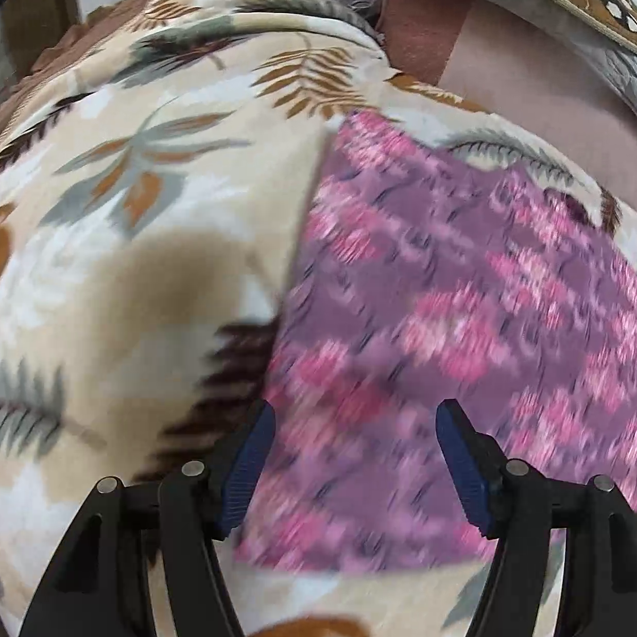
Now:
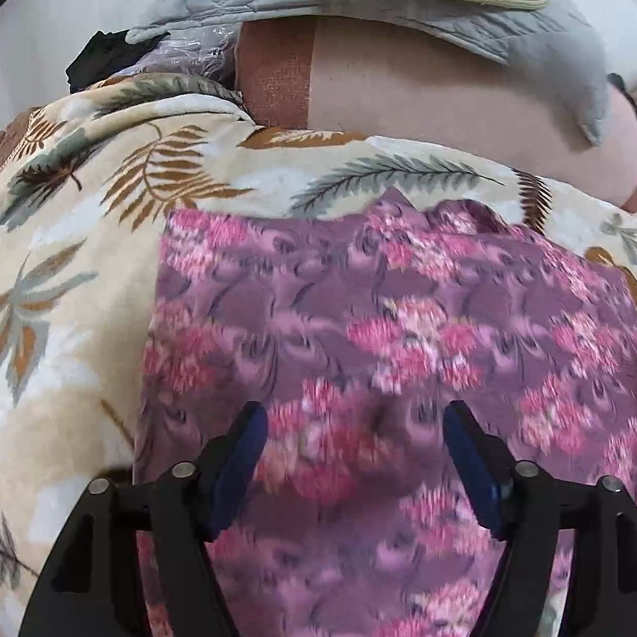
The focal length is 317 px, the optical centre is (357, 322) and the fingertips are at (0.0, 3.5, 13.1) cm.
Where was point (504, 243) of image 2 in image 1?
[592, 236]
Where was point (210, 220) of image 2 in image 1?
[387, 130]
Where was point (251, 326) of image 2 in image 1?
[414, 223]
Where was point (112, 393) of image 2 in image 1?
[262, 249]
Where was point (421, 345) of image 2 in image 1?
[531, 286]
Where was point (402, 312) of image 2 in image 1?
[522, 257]
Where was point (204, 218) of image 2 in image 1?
[383, 126]
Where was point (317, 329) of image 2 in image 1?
[466, 245]
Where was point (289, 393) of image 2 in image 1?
[445, 285]
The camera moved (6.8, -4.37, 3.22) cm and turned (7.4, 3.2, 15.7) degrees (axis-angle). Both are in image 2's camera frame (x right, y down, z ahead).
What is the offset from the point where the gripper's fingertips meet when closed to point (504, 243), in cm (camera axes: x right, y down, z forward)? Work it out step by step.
Same point in image 1: (592, 236)
Lens distortion: too large to triangulate
Estimated depth ≈ 21.6 cm
Right of the camera ≈ 11.1 cm
Down from the camera ≈ -6.0 cm
From the fingertips = (right, down, depth) − fingertips = (11.1, -6.0, 21.6) − (0.0, 3.5, 13.1) = (11.1, -9.5, 8.5) cm
Would the fingertips close on that exact spot? no
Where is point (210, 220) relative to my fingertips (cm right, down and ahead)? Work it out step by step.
Same point in image 1: (387, 130)
Lens distortion: too large to triangulate
Estimated depth ≈ 17.3 cm
Right of the camera ≈ -9.1 cm
Down from the camera ≈ -6.3 cm
From the fingertips = (right, down, depth) − fingertips = (-9.1, -6.3, 17.3) − (0.0, 3.5, 13.1) = (-9.1, -9.8, 4.2) cm
Would the fingertips close on that exact spot? no
